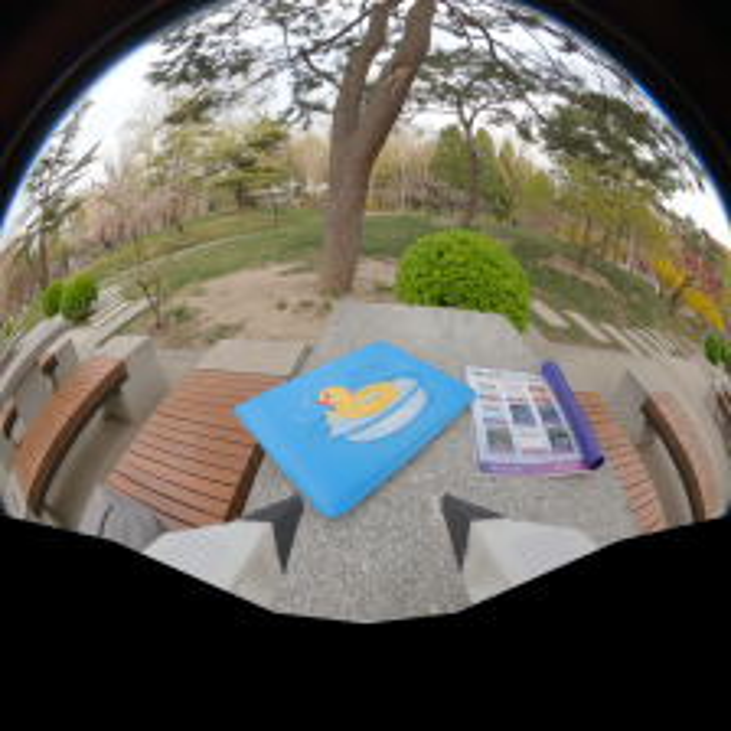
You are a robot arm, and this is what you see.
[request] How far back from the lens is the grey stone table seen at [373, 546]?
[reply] 27.0 centimetres
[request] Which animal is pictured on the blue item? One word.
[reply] Duck
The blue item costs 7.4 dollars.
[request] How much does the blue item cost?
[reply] 7.4 dollars
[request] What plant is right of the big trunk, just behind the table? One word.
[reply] Bush
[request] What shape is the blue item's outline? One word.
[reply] Rectangular
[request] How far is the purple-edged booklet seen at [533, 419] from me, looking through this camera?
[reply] 43.8 centimetres
